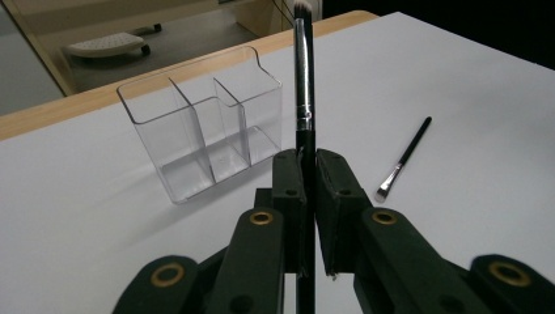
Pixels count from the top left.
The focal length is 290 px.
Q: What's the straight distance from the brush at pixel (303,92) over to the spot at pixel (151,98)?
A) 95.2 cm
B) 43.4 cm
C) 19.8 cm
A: C)
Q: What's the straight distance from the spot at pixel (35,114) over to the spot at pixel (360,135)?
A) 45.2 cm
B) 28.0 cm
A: A)
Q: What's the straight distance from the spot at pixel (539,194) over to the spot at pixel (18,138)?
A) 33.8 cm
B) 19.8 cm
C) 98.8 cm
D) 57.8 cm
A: D)
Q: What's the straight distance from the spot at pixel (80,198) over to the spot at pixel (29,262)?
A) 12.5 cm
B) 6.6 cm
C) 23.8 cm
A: B)
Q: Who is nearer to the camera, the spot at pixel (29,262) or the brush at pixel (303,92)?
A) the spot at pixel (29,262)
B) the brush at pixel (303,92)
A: B)
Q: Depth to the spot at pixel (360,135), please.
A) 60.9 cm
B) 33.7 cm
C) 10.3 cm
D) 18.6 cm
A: B)
